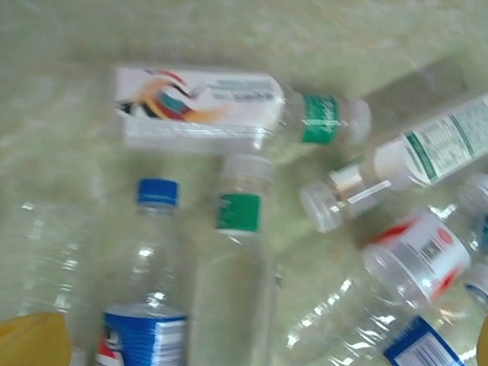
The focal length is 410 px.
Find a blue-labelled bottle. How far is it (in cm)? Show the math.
Position in the image: (140, 352)
Edge pixels: (106, 303), (184, 310)
Span in pixels = √((184 − 106)² + (310 − 303)²) = 78 px
True span ≈ 5.3 cm
Distance from the camera = focal length × true span ÷ span in pixels = 410 × 5.3 ÷ 78 = 27.9 cm
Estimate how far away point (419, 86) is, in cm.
39.1
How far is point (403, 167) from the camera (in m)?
0.311
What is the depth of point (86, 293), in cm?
29.3
